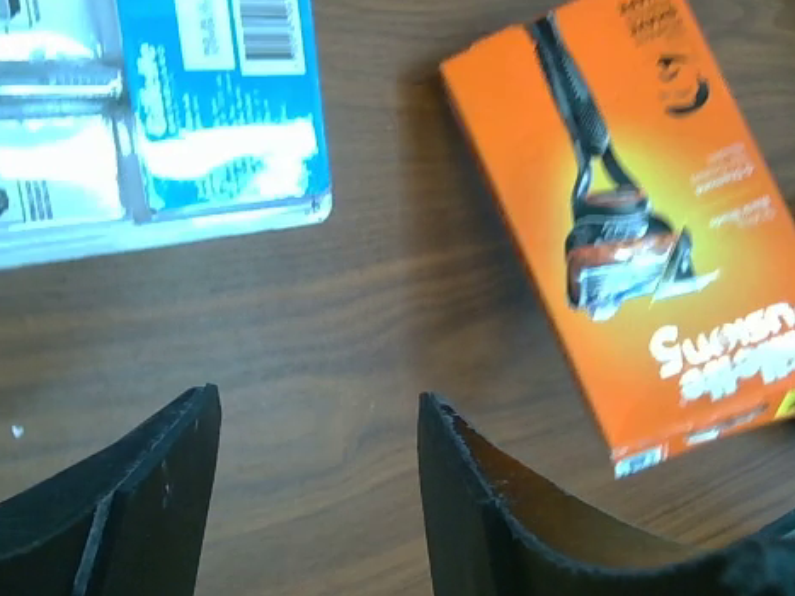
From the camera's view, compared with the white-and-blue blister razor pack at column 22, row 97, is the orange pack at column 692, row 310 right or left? right
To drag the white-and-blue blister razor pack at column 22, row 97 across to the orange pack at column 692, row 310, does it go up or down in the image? down
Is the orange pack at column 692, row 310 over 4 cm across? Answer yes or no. yes
